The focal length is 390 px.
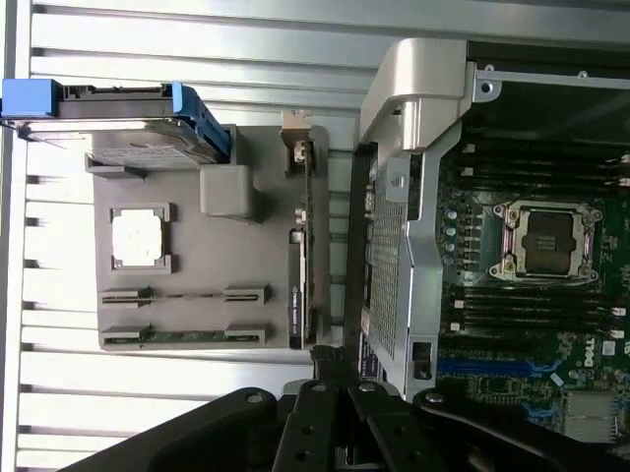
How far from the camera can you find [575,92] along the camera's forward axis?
0.22m

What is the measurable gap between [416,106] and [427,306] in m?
0.10

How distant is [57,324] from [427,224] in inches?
13.90

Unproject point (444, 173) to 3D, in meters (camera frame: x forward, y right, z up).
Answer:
(0.349, 0.118, 0.061)

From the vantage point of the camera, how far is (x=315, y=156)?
33.9cm

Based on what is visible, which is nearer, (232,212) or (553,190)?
(232,212)

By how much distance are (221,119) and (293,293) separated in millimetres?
186

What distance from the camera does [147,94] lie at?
0.689ft

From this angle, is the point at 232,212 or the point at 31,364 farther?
the point at 31,364

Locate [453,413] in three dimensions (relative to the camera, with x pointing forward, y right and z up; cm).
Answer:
(9.5, 3.5, -4.3)

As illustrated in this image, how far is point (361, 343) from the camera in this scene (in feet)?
1.16

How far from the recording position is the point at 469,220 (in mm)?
350

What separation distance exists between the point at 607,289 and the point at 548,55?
25.9cm

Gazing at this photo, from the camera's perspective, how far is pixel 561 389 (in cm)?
35.7

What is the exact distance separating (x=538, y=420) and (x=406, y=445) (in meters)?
0.36

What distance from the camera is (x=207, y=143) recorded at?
27.1 cm

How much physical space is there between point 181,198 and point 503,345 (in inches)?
12.84

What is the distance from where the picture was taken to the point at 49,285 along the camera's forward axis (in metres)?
0.36

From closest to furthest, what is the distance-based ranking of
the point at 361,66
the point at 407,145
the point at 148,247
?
the point at 407,145 < the point at 148,247 < the point at 361,66

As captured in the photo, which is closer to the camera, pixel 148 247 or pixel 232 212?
pixel 232 212

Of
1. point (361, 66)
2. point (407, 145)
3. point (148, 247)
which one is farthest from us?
point (361, 66)

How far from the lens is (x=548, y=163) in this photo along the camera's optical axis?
0.35 m

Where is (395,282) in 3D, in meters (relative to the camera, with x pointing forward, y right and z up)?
(0.234, 0.049, -0.025)
